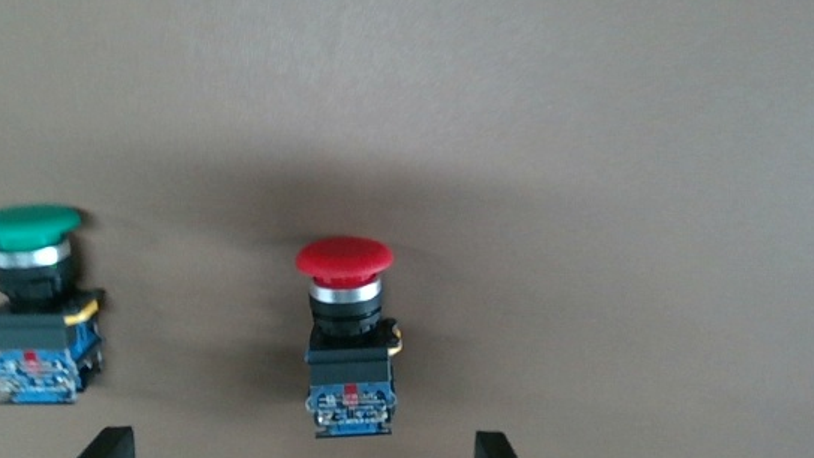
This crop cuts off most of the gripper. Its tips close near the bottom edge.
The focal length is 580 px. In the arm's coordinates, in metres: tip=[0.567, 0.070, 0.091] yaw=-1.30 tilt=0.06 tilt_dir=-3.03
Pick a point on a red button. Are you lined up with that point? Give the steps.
Red button: at (344, 324)
Where the gripper would land: (320, 354)
Error right in the picture ~ 0.010 m
Error up in the picture ~ 0.013 m
Picture right, in the arm's axes = (cos(yaw), sin(yaw)) = (cos(-1.30), sin(-1.30)) = (0.267, -0.964)
Picture up, in the arm's axes = (-sin(yaw), cos(yaw)) = (0.964, 0.267)
Move = error right * picture right + error up * picture up = 0.010 * (0.267, -0.964) + 0.013 * (0.964, 0.267) = (0.015, -0.006) m
Goal = tip + move = (0.567, 0.070) + (0.015, -0.006) = (0.582, 0.064) m
Distance to move = sqrt(0.015**2 + (-0.006)**2) = 0.016 m
Lined up (within 0.02 m)? 0.016 < 0.02, so yes
